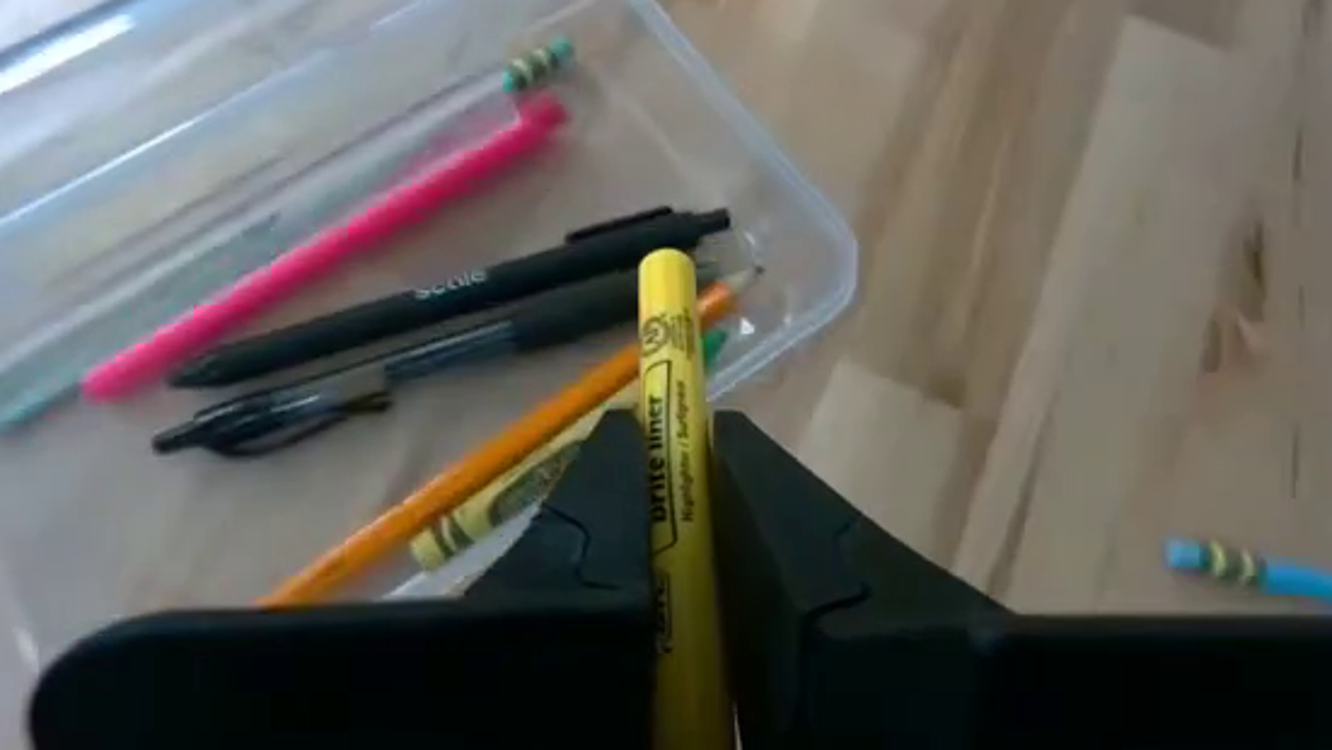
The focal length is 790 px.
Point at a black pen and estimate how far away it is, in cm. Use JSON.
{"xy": [453, 308], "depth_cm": 19.7}
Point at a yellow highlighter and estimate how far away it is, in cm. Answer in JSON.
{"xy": [673, 487], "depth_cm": 8.9}
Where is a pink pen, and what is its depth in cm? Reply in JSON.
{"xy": [317, 250], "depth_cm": 20.1}
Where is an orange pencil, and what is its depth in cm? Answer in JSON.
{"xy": [453, 472], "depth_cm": 18.8}
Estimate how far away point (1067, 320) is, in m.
0.21
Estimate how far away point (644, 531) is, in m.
0.07
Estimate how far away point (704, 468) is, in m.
0.09
